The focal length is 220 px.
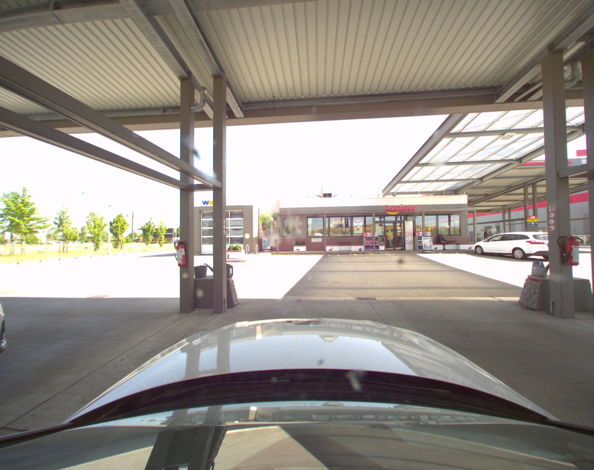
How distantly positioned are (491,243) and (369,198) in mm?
8433

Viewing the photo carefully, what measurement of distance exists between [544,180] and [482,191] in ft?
79.0

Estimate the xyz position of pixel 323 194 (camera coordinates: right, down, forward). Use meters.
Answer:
(2.16, -3.67, 21.31)

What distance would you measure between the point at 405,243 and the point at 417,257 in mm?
4936

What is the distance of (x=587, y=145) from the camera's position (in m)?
4.04

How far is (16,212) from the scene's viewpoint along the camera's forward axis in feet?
67.4

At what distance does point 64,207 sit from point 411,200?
3709 cm

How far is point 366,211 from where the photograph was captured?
1685 cm

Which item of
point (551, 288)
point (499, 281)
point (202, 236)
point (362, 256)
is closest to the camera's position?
point (551, 288)

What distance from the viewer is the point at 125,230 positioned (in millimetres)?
31813

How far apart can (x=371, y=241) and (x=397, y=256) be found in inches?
151

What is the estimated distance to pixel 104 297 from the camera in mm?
5831

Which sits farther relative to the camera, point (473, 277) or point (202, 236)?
point (202, 236)

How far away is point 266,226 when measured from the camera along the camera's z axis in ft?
62.5

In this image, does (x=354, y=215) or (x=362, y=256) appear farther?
(x=354, y=215)

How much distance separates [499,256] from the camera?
1380cm

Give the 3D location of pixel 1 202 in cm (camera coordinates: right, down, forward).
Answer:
(-2670, -276, 1979)

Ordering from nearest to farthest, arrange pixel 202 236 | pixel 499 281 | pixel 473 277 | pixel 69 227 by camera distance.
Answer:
pixel 499 281
pixel 473 277
pixel 202 236
pixel 69 227

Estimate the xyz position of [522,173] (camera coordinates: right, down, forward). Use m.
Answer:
(18.27, -4.89, 18.36)

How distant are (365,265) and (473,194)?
21.2m

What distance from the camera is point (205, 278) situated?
191 inches

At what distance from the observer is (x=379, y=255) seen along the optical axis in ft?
49.3

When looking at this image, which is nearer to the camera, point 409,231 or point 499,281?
point 499,281
